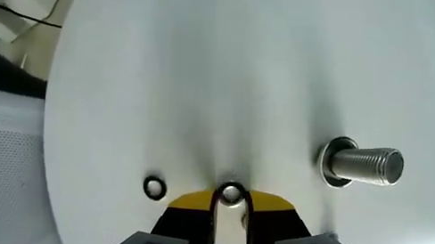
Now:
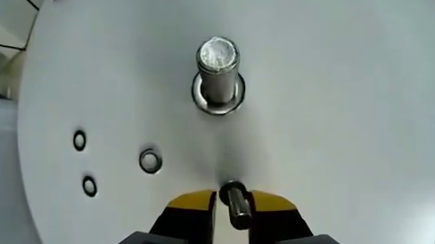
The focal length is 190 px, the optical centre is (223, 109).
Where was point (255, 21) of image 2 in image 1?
[361, 83]
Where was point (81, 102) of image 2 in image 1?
[158, 139]
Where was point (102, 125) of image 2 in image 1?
[194, 175]
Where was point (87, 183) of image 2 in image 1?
hidden
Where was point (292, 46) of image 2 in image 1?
[384, 115]
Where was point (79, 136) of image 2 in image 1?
[154, 182]
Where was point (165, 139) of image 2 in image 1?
hidden
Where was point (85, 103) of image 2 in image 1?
[164, 142]
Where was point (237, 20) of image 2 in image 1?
[348, 77]
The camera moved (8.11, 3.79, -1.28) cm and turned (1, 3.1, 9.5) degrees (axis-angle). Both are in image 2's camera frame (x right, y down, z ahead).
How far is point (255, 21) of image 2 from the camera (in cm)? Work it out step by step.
Match in image 1: (361, 83)
Lens distortion: too large to triangulate
Estimated depth: about 15.4 cm
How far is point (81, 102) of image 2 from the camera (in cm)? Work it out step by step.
Match in image 1: (158, 139)
Lens distortion: too large to triangulate
Estimated depth: about 13.8 cm
